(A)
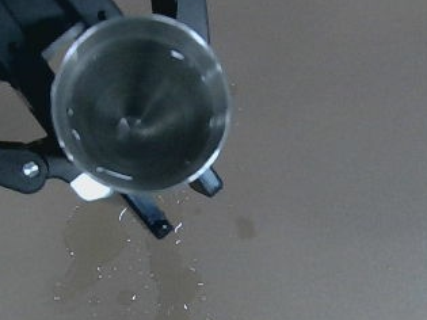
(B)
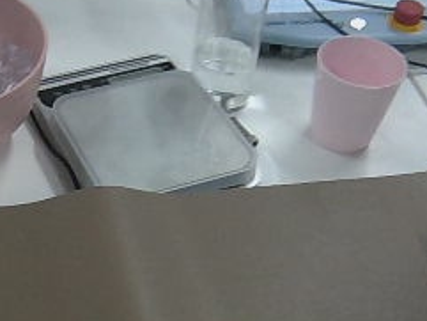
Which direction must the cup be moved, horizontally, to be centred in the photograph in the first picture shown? Right.
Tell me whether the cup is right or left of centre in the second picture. Right.
